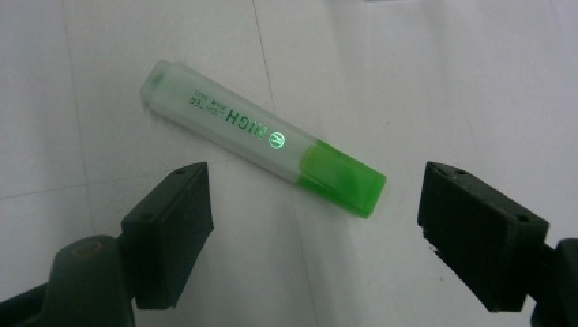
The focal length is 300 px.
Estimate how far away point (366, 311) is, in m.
0.150
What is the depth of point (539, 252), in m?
0.064
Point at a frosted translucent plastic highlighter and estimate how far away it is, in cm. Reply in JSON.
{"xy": [263, 139], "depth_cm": 13.7}
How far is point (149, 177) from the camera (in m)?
0.140
